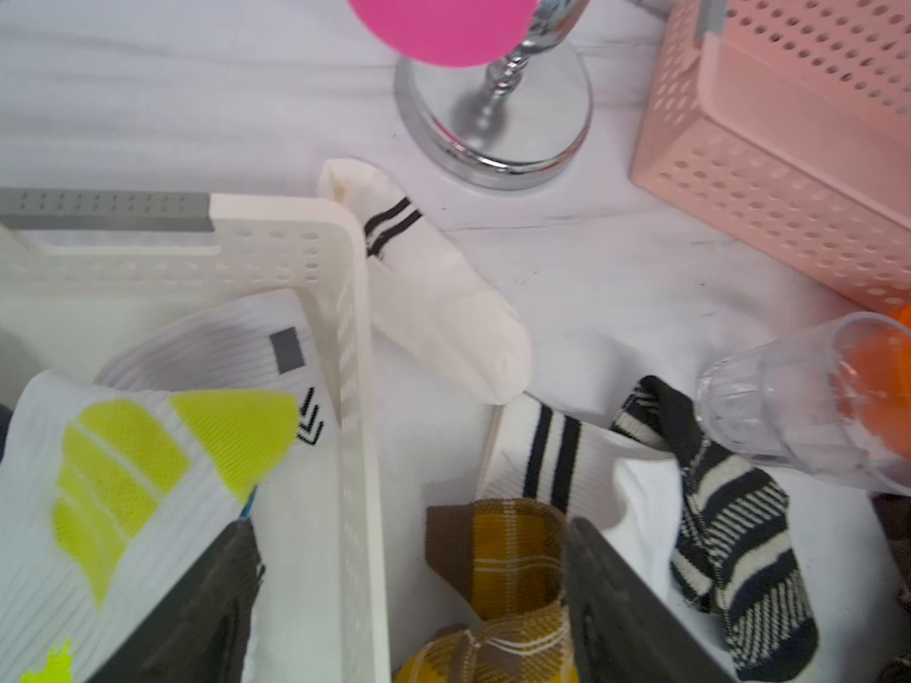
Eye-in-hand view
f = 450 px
> Turning the photo upside down by spinning it 180 degrees, on which side would the black-and-white plaid sock located at x=736, y=569 appear, left or right?
left
> To list the white sock located at x=440, y=309 after the black-and-white plaid sock located at x=736, y=569 when naming things across the image from one edge to the other, which edge, right or left, do you begin at?
right
